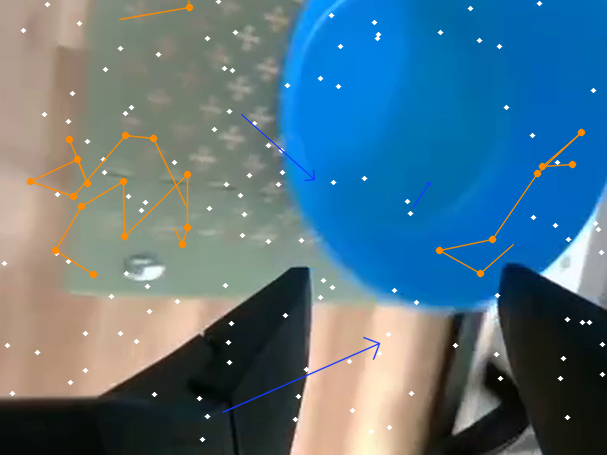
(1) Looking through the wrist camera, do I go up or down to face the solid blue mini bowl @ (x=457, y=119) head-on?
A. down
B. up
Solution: B. up
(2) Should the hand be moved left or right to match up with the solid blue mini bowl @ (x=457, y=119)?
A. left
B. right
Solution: B. right
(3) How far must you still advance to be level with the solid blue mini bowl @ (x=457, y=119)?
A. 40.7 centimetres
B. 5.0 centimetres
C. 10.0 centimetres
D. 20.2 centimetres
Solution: C. 10.0 centimetres
